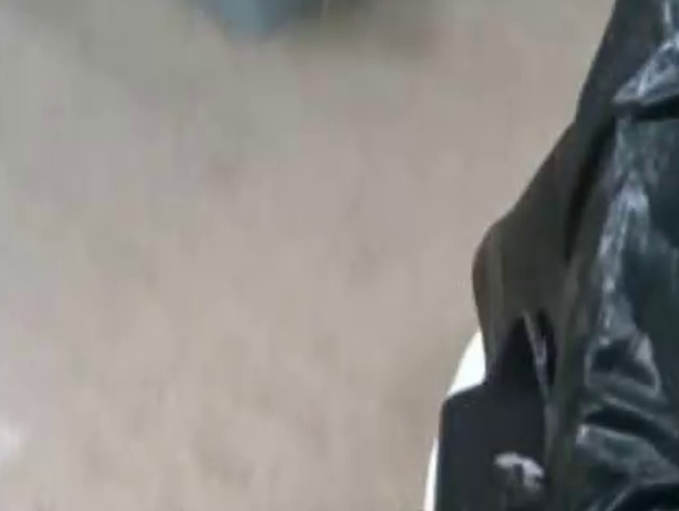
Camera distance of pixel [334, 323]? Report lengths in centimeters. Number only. 57.0
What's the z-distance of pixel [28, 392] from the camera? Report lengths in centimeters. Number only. 54.5
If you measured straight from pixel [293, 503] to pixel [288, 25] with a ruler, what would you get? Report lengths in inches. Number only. 14.6
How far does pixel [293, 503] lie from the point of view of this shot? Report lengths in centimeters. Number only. 49.7
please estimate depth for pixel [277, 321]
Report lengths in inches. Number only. 22.5
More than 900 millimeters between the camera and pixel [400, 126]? no
